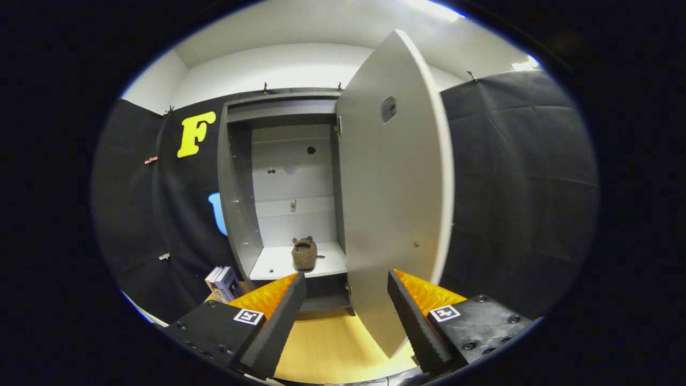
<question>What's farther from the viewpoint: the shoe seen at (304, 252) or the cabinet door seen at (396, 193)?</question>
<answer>The shoe.</answer>
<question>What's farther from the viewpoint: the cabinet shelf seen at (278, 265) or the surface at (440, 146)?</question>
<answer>The cabinet shelf seen at (278, 265).</answer>
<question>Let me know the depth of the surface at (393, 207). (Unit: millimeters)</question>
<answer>About 240 millimeters.</answer>
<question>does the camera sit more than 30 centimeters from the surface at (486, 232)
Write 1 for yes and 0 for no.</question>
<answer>1</answer>
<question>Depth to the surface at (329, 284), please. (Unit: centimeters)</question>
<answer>About 70 centimeters.</answer>
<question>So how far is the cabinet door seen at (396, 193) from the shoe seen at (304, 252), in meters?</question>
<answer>About 0.42 meters.</answer>
